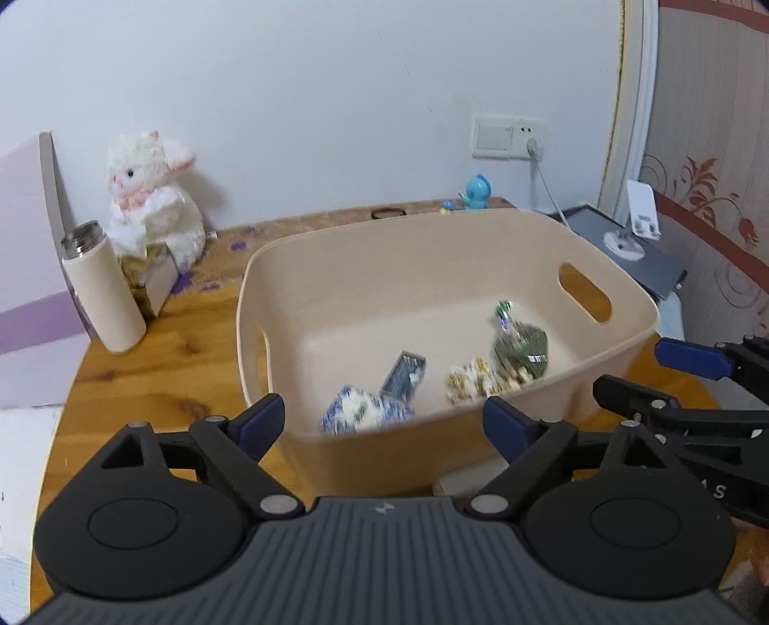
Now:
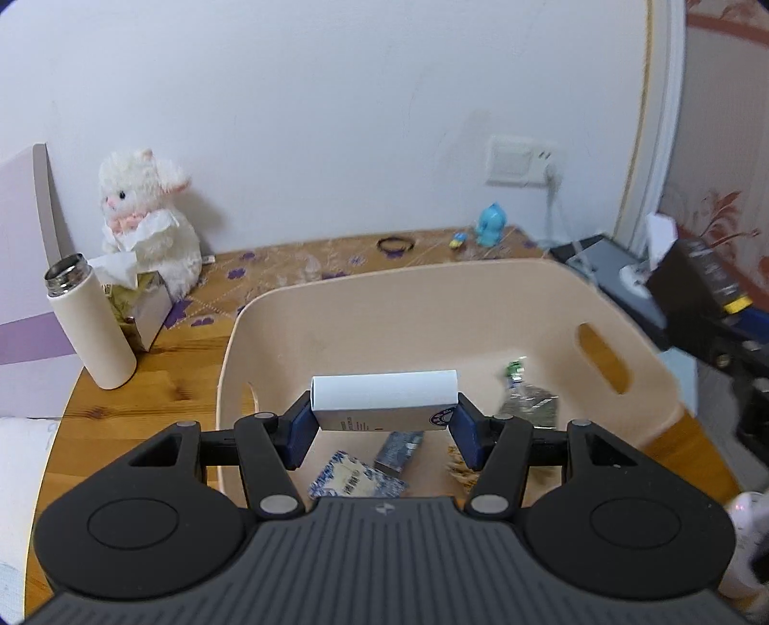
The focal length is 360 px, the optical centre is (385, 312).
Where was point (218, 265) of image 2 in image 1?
[221, 240]
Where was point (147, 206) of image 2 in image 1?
[155, 183]
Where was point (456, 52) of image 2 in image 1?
[439, 36]
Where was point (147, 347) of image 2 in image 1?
[156, 313]
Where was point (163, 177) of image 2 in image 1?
[169, 155]
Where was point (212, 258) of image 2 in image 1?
[214, 234]
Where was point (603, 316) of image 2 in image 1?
[582, 253]
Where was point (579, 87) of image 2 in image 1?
[557, 66]
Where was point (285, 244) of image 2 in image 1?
[283, 219]
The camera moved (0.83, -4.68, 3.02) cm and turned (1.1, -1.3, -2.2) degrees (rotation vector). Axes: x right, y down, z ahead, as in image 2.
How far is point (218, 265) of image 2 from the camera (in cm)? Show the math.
Same point in image 1: (221, 240)
Lens distortion: too large to triangulate
Depth ~ 54.7 cm
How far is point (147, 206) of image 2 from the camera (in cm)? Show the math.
Same point in image 1: (155, 183)
Lens distortion: too large to triangulate
Depth ~ 40.2 cm
